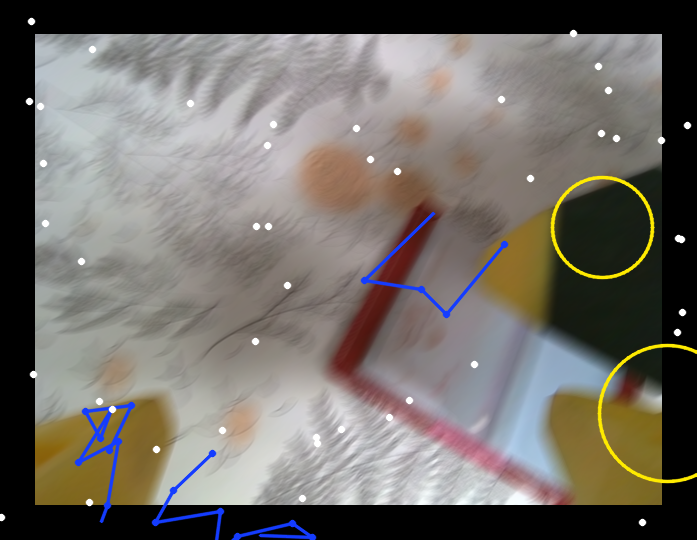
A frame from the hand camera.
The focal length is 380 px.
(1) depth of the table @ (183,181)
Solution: 19.1 cm
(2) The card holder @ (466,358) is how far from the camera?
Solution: 19.0 cm
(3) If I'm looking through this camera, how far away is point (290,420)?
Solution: 17.5 cm
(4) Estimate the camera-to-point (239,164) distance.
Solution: 19.9 cm
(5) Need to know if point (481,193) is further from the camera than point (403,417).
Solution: Yes
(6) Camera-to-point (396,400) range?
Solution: 18.1 cm
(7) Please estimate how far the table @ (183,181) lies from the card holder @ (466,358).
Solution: 16.7 cm
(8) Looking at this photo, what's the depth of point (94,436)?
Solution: 7.0 cm
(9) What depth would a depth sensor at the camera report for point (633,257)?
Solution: 9.3 cm
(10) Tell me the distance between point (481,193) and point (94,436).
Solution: 21.3 cm
